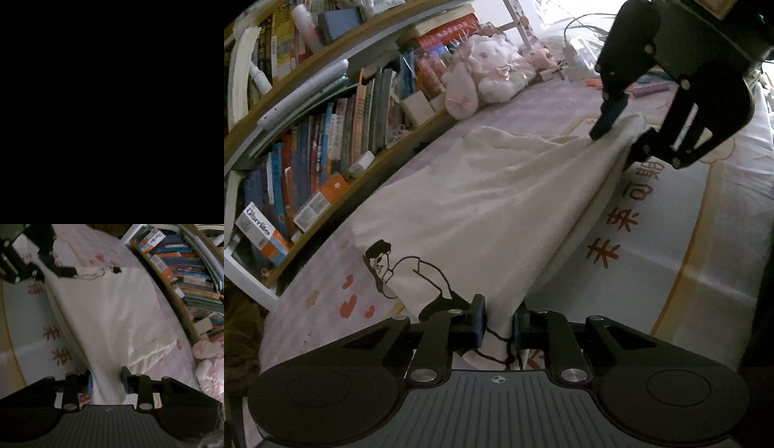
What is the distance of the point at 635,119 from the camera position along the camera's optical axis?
183 millimetres

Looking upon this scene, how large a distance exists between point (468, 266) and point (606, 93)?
18.4 cm

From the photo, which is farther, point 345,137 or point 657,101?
point 345,137

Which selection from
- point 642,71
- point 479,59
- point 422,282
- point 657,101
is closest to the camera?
point 642,71

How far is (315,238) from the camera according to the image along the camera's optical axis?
0.472 m

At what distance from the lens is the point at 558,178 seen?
0.196 metres

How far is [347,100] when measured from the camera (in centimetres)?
45.4

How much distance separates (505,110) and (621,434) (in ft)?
1.714

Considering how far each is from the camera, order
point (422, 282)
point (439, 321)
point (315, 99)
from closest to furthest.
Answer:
1. point (439, 321)
2. point (422, 282)
3. point (315, 99)

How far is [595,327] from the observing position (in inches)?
3.28

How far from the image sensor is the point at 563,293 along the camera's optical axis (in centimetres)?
17.8

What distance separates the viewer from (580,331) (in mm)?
87

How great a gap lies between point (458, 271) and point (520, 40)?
69.9cm

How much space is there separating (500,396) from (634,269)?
0.481ft

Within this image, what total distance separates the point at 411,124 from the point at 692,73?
22.76 inches

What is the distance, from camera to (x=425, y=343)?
76 mm

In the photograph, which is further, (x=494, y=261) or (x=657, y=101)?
(x=657, y=101)

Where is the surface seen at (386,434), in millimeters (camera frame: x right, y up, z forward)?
(-23, -40, 38)

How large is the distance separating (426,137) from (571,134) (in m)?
0.362

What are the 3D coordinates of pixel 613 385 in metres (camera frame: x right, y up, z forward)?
(0.029, -0.037, 0.053)

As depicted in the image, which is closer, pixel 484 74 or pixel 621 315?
pixel 621 315

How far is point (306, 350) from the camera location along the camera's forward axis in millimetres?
251

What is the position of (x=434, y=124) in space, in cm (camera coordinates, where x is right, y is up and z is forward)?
(-14.8, 25.9, 53.4)
